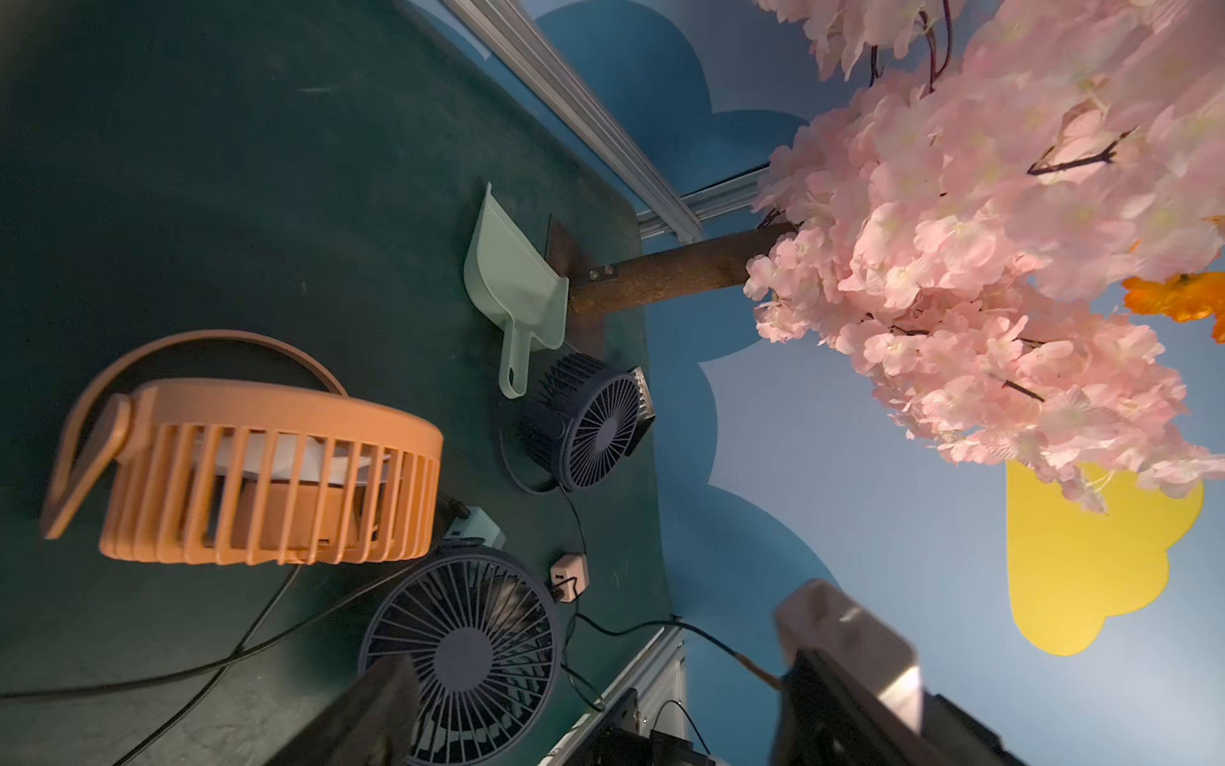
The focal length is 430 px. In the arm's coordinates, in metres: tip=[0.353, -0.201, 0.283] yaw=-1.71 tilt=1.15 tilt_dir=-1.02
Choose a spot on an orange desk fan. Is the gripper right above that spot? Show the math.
Orange desk fan: at (261, 472)
Going straight down, the gripper lands at: (283, 565)
Offset right in the image ≈ -0.009 m
Offset up in the image ≈ 0.034 m
Image right, in the arm's axes = (cos(yaw), sin(yaw)) = (cos(-1.71), sin(-1.71)) = (-0.139, -0.990)
Image up, in the arm's axes = (-sin(yaw), cos(yaw)) = (0.990, -0.139)
Move = offset right × image right + offset up × image up = -0.009 × (-0.139, -0.990) + 0.034 × (0.990, -0.139) = (0.035, 0.004) m
Target = tip + move = (0.353, -0.201) + (0.035, 0.004) = (0.388, -0.197) m
Distance to move = √(0.035² + 0.004²) = 0.035 m
Lined up (within 0.02 m)? 0.035 ≥ 0.02, so no
